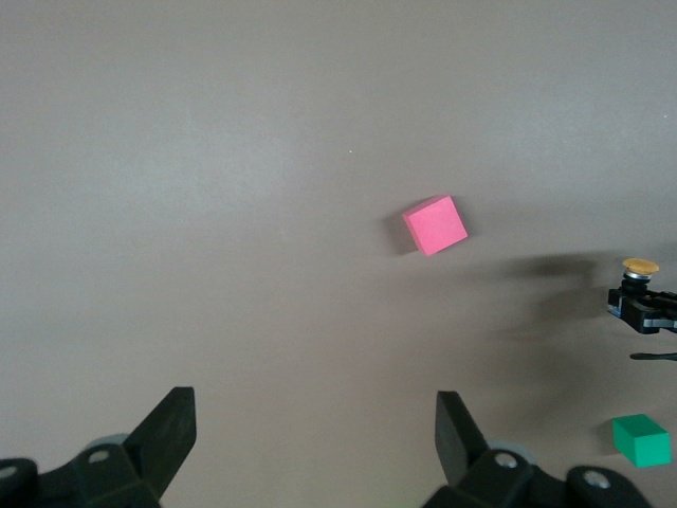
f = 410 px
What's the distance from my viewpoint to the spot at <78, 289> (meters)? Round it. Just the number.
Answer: 0.62
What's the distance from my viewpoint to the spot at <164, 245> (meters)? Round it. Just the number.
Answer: 0.60
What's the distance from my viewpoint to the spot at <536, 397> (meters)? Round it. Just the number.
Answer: 0.63
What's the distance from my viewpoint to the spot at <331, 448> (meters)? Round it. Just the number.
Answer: 0.65
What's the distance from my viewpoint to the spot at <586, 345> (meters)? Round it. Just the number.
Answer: 0.61
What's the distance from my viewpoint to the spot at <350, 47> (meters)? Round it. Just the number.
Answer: 0.55
